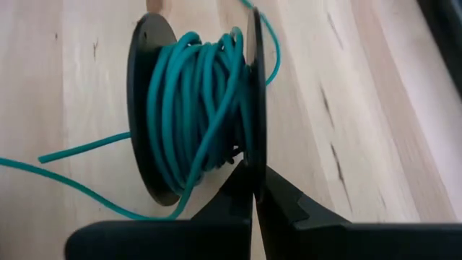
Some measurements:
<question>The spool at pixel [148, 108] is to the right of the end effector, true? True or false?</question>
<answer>False.</answer>
